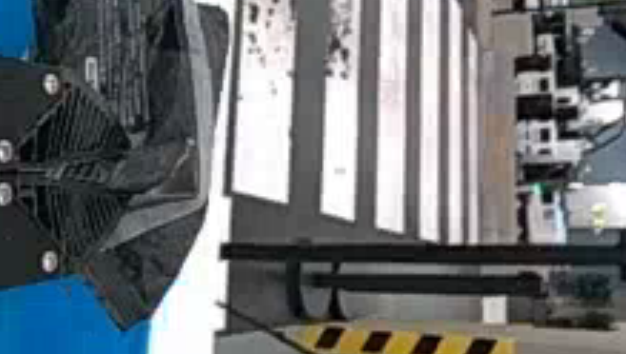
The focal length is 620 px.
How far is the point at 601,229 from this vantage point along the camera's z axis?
7305 millimetres

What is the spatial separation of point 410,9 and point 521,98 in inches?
143.65

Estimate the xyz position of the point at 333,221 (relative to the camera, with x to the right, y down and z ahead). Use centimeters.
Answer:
(8.9, 19.7, 278.2)

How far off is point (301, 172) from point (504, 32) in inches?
202.84

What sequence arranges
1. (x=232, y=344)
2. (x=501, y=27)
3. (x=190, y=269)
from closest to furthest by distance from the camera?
1. (x=190, y=269)
2. (x=232, y=344)
3. (x=501, y=27)

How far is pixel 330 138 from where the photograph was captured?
9.137ft

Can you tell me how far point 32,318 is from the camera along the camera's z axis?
0.33 m

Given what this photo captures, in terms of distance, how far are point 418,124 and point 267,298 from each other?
7.653 ft

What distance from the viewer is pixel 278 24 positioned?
2348 mm

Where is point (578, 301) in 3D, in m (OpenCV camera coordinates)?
(2.829, 1.324, 6.572)

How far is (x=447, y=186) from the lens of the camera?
5.07m

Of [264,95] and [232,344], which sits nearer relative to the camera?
[232,344]

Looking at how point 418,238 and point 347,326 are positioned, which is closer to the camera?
point 347,326

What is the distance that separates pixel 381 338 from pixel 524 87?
5657 millimetres

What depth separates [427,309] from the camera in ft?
13.68

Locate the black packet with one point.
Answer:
(175, 101)

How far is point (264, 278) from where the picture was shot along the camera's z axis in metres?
2.24

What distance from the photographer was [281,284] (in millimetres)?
2370
